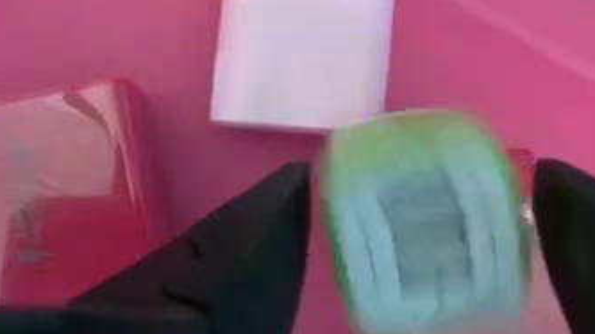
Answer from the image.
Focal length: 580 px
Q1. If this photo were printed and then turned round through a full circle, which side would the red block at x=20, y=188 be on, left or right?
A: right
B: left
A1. B: left

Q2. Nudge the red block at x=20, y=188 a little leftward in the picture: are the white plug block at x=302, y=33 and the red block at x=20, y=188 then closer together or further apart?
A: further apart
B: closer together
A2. A: further apart

